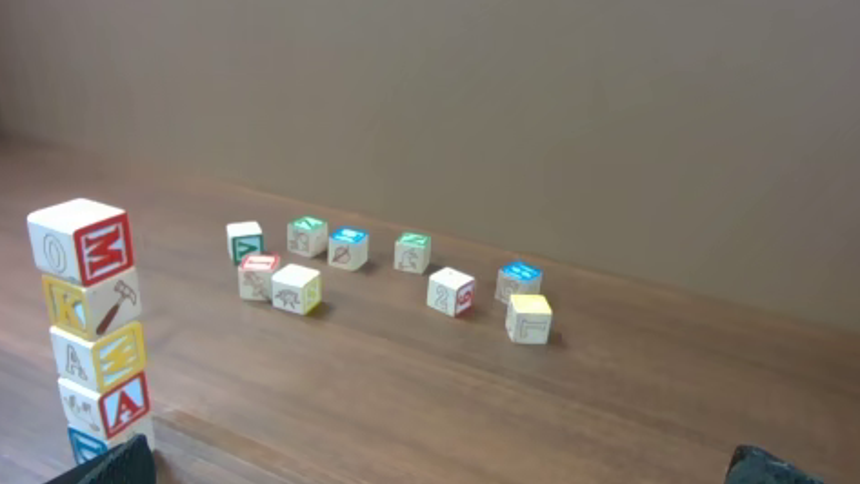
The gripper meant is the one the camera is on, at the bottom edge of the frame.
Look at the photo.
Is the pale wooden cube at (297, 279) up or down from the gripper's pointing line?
In the gripper frame, pointing straight at the pale wooden cube at (297, 279) requires the gripper to move down.
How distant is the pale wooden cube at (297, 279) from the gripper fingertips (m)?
The pale wooden cube at (297, 279) is 0.416 metres away.
